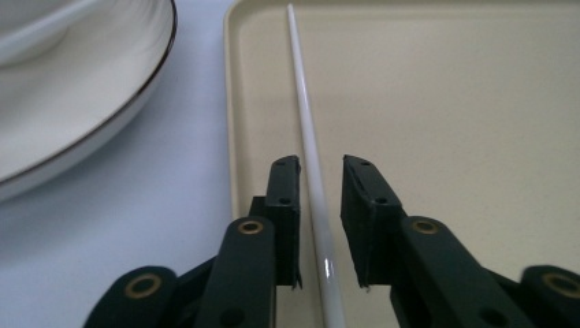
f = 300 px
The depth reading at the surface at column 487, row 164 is 14cm.
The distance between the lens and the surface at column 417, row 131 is 15cm.
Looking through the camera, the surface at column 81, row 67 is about 15cm away.
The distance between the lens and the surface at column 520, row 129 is 16cm.
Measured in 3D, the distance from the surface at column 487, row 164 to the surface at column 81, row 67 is 21cm.
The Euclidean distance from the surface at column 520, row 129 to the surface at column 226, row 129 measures 16cm.
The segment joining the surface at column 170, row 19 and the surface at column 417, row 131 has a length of 14cm.
